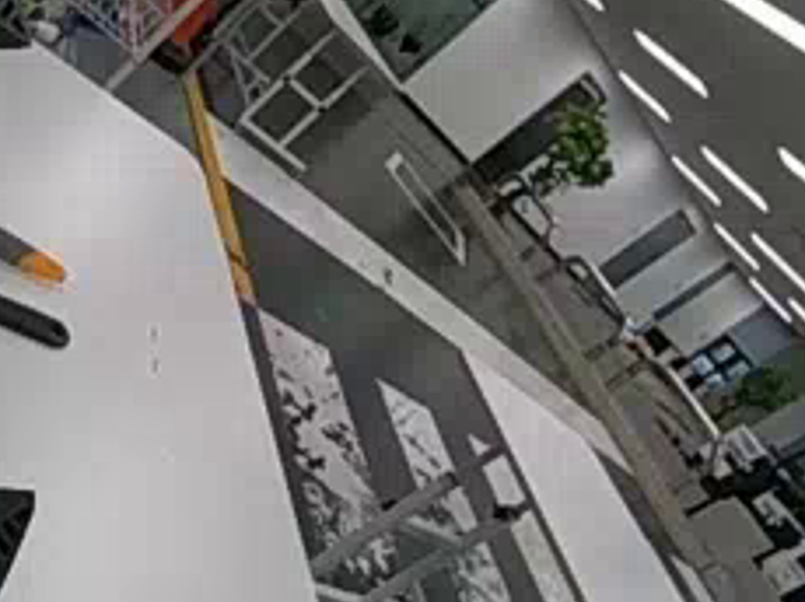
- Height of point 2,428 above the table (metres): 0.000
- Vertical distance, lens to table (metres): 0.351
